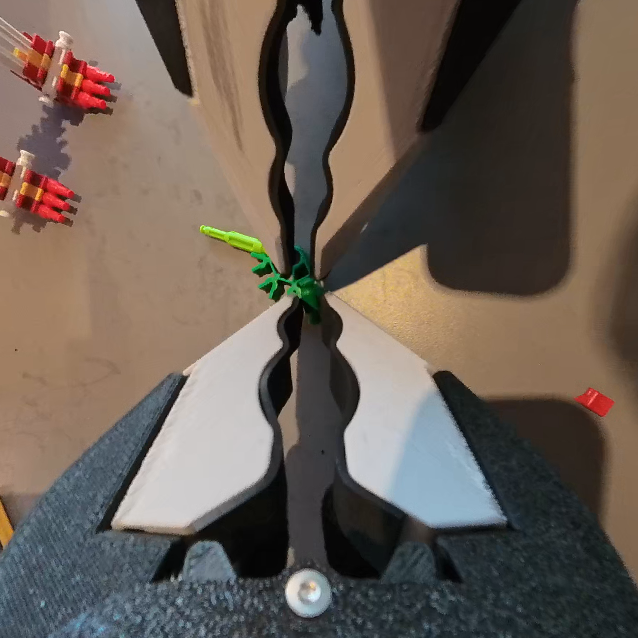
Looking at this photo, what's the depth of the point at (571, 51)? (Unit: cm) Approximately 15 centimetres
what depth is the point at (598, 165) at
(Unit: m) Approximately 0.14 metres
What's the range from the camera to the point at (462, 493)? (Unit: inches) Approximately 3 inches
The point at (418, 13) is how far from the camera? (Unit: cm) Approximately 9 centimetres
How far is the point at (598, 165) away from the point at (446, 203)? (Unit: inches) Approximately 2 inches
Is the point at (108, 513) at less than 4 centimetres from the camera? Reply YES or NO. NO
